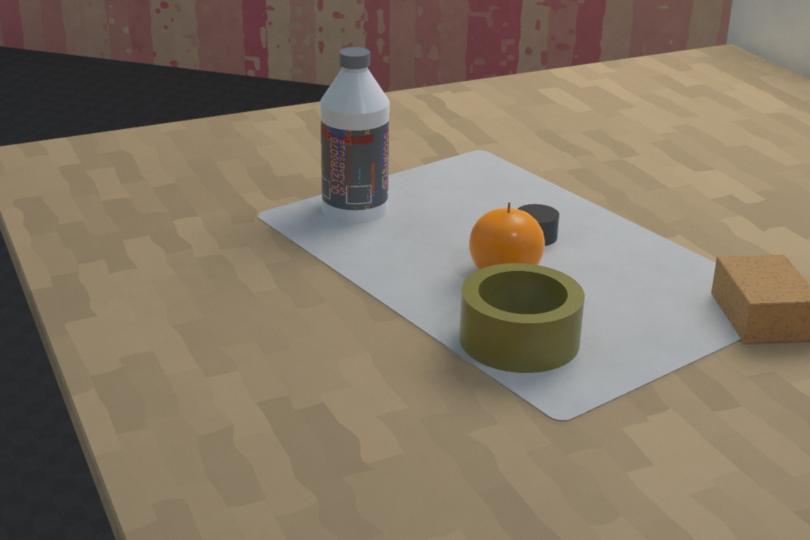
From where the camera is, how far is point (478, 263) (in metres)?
1.13

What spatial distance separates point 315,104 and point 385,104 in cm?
36.3

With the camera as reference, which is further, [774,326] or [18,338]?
[18,338]

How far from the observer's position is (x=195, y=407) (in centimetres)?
96.1

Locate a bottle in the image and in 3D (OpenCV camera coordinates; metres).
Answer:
(354, 143), at (-0.050, -0.126, 1.211)

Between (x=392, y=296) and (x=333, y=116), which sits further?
(x=333, y=116)

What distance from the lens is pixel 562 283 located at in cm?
104.8

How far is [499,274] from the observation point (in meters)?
1.06

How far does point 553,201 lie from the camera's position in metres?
1.31

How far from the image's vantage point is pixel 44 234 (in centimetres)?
122.3

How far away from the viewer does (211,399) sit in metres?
0.97

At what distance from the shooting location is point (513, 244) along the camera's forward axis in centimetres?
111.0

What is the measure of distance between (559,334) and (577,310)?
0.03 meters

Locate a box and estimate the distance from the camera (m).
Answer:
[763,298], 1.047 m

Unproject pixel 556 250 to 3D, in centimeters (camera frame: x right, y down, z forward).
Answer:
(15.0, -2.0, 120.8)

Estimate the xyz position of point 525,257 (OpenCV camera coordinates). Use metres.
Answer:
(0.110, -0.011, 1.116)

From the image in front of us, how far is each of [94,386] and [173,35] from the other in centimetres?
363.8

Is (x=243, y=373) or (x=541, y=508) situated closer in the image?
(x=541, y=508)

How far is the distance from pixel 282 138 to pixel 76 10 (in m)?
3.34
